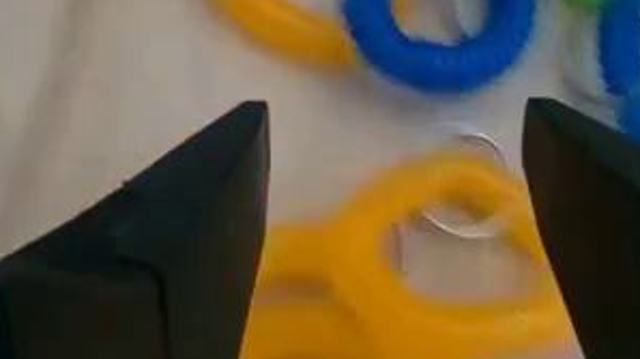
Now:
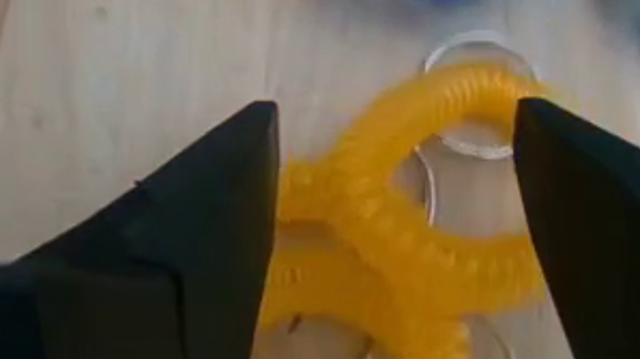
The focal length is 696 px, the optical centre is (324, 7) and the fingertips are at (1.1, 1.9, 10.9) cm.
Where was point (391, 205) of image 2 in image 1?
[381, 267]
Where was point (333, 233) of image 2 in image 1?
[327, 288]
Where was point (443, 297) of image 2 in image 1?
[420, 354]
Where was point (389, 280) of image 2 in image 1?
[374, 335]
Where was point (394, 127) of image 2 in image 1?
[387, 200]
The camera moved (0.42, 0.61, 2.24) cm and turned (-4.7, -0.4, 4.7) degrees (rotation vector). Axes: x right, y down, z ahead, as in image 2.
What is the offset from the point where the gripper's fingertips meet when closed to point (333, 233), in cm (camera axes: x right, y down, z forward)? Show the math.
Same point in image 1: (327, 288)
Lens distortion: small
Corrected for the turn = (327, 288) rotated by (4.7, 0.4, -4.7) degrees = (352, 222)
Disparity in x = 352 - 333 = 19 px
Pixels from centre = 352 - 324 = 28 px
Depth = (focal length * move right - pixels from centre * move ahead) / disparity = (696 * 0.42 - 28 * 2.24) / 19 = (292.32 - 62.72) / 19 = 229.6 / 19 = 12.1 cm
Right of the camera = (x - centre x) * depth / focal length = (333 - 324) * 12.1 / 696 = 0.2 cm
Down from the camera = (y - centre y) * depth / focal length = (233 - 7) * 12.1 / 696 = 3.9 cm
Offset = (right, down, depth) - fingertips = (0.2, 3.9, 12.1) - (1.1, 1.9, 10.9) = (-0.9, 2.0, 1.2) cm
Between the fingers? no
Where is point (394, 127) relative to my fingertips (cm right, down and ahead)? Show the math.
Same point in image 1: (387, 200)
Lens distortion: small
Corrected for the turn = (387, 200) rotated by (4.7, 0.4, -4.7) degrees = (404, 134)
Disparity in x = 404 - 394 = 10 px
Pixels from centre = 404 - 324 = 80 px
Depth = (focal length * move right - pixels from centre * move ahead) / disparity = (696 * 0.42 - 80 * 2.24) / 10 = (292.32 - 179.2) / 10 = 113.12 / 10 = 11.3 cm
Right of the camera = (x - centre x) * depth / focal length = (394 - 324) * 11.3 / 696 = 1.1 cm
Down from the camera = (y - centre y) * depth / focal length = (127 - 7) * 11.3 / 696 = 1.9 cm
Offset = (right, down, depth) - fingertips = (1.1, 1.9, 11.3) - (1.1, 1.9, 10.9) = (0.0, 0.0, 0.4) cm
Between the fingers? yes
